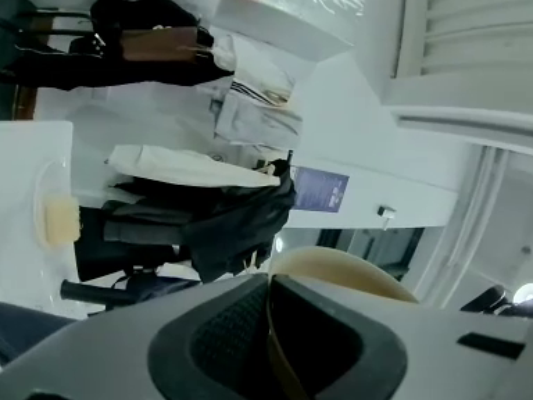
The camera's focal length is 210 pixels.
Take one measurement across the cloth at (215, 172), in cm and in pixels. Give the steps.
Actual size: about 66.8 cm
Opposite edges: (110, 157), (278, 182)
Size in pixels = sqrt((278 - 110)^2 + (182 - 157)^2) = 170 px
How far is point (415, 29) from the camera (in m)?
1.323
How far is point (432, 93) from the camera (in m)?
1.108
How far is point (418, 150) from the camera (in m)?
1.818
